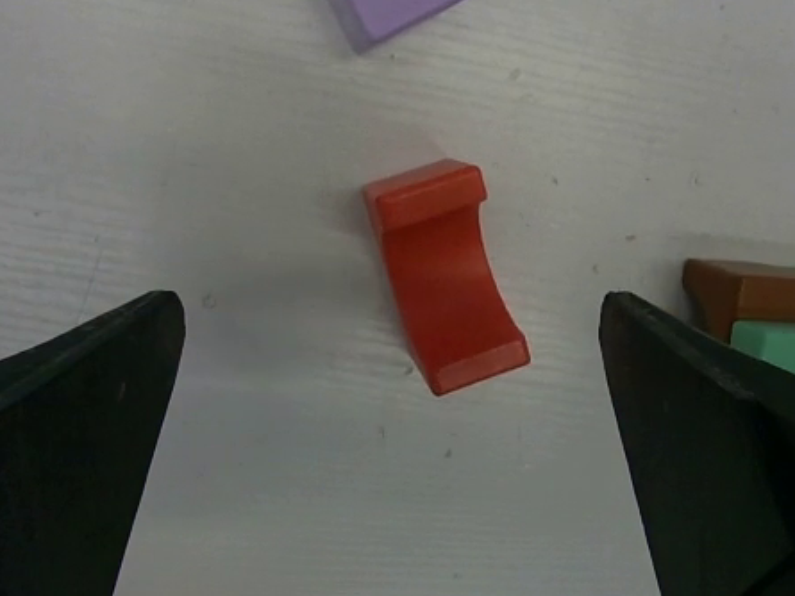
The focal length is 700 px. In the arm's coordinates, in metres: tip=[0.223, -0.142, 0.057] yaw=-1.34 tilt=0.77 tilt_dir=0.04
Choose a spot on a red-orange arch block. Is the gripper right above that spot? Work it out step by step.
Red-orange arch block: at (449, 281)
Where the gripper would land: (354, 287)
Error right in the picture ~ 0.026 m
Error up in the picture ~ 0.003 m
Picture right, in the arm's axes = (cos(yaw), sin(yaw)) = (cos(-1.34), sin(-1.34)) = (0.229, -0.973)
Picture up, in the arm's axes = (-sin(yaw), cos(yaw)) = (0.973, 0.229)
Move = error right * picture right + error up * picture up = 0.026 * (0.229, -0.973) + 0.003 * (0.973, 0.229) = (0.009, -0.025) m
New position = tip + move = (0.223, -0.142) + (0.009, -0.025) = (0.232, -0.167) m
Length of the move = sqrt(0.009**2 + (-0.025)**2) = 0.027 m
Lined up (within 0.02 m)? 0.027 >= 0.02, so no
